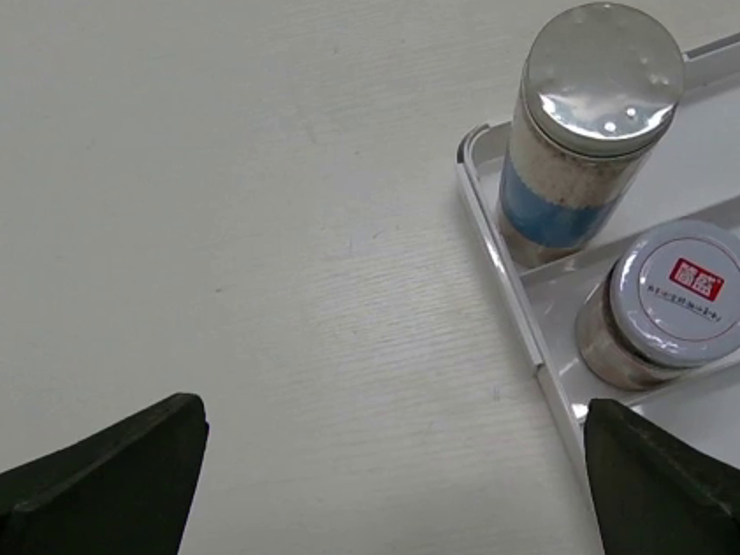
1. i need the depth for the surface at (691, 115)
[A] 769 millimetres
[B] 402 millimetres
[B] 402 millimetres
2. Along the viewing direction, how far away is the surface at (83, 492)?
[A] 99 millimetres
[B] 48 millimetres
[A] 99 millimetres
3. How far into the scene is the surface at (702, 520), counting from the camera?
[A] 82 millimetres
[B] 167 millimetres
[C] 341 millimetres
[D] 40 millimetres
[A] 82 millimetres
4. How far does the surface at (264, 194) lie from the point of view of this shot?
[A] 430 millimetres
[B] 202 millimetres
[A] 430 millimetres
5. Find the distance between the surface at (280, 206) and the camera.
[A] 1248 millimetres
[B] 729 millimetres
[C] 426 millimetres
[C] 426 millimetres
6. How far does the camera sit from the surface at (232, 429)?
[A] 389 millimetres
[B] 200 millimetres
[A] 389 millimetres
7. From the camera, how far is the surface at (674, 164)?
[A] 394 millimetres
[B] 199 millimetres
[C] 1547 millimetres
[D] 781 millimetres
[A] 394 millimetres
